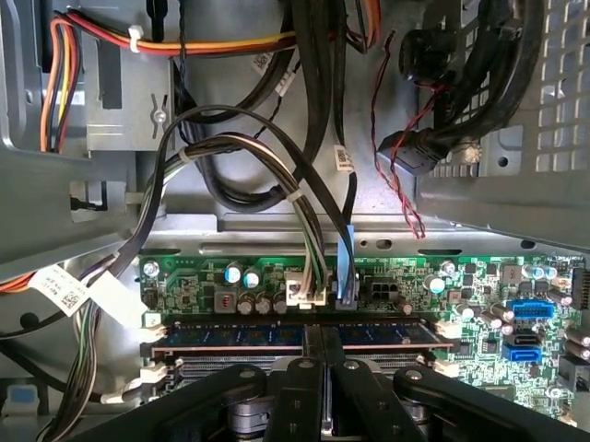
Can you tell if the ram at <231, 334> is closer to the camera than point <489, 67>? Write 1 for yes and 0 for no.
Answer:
0
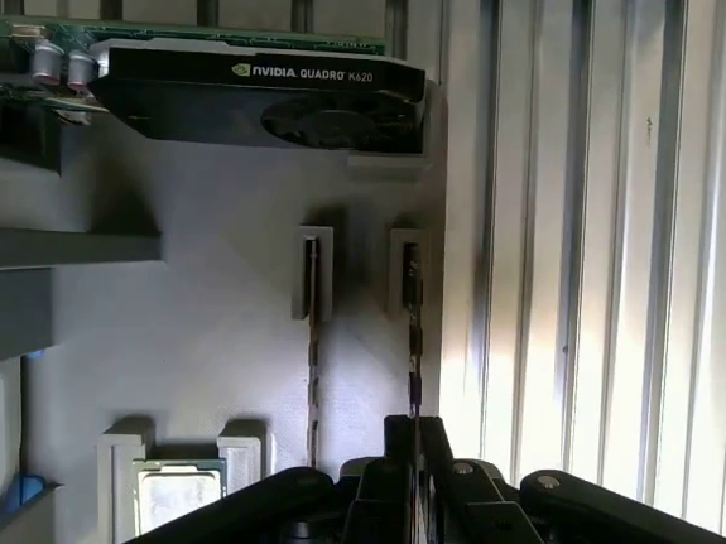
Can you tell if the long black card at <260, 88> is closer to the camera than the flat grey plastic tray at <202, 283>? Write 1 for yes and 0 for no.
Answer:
1
